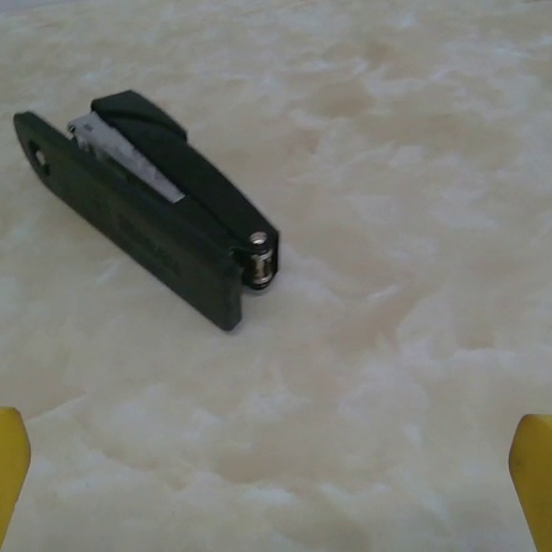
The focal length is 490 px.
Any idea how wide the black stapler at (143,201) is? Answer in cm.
5.6 centimeters.
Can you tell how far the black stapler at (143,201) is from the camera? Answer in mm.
191 millimeters.
